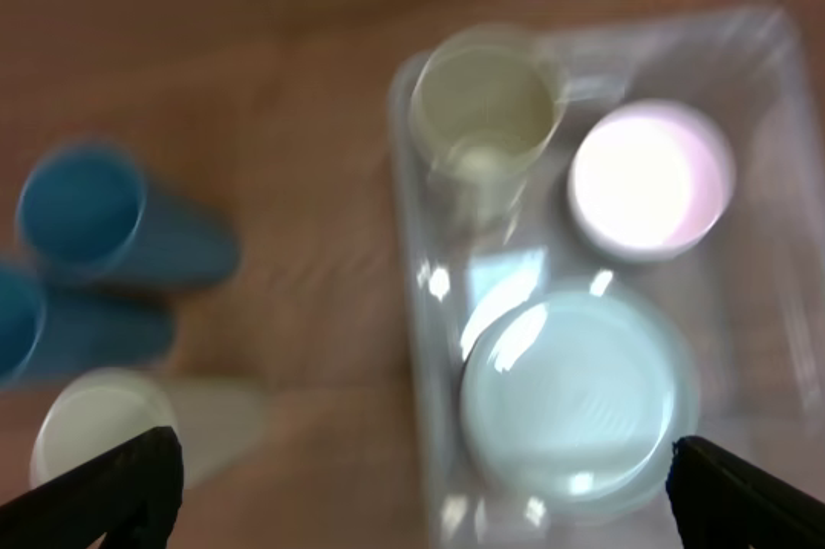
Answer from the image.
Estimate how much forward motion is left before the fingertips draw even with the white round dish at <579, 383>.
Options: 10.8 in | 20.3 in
10.8 in
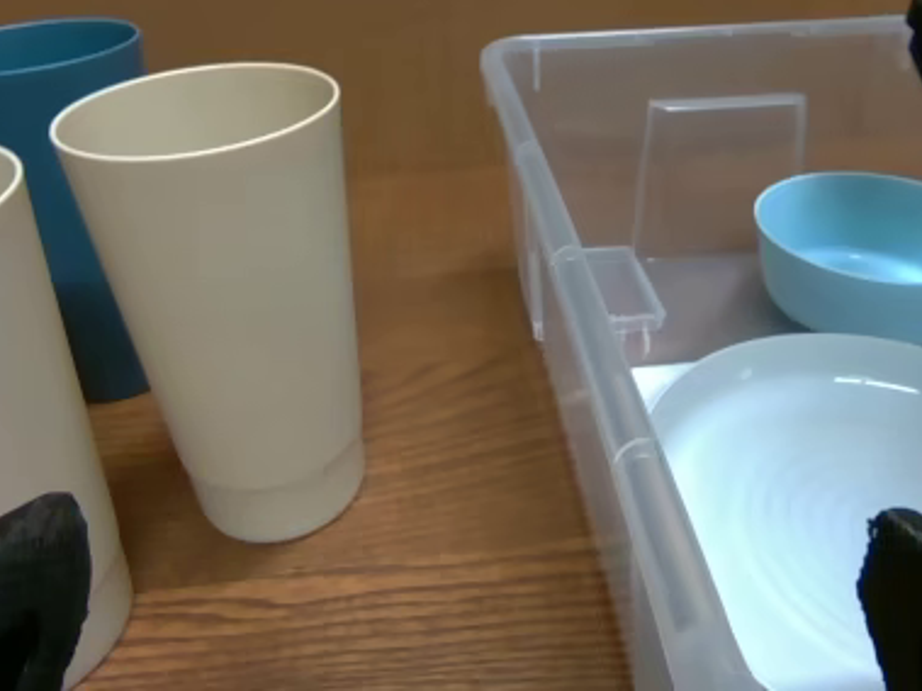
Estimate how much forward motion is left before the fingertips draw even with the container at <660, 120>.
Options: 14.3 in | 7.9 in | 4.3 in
14.3 in
